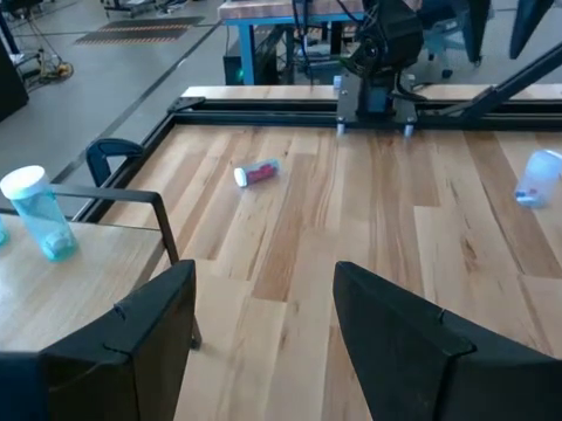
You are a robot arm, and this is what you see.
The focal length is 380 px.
> What's the minimum gripper opening that fits around the small bottle near (26,186)?
2.2 centimetres
> Please, the length of the small bottle near (26,186)?
6.6 centimetres
> Range to the small bottle near (26,186)?
22.5 centimetres
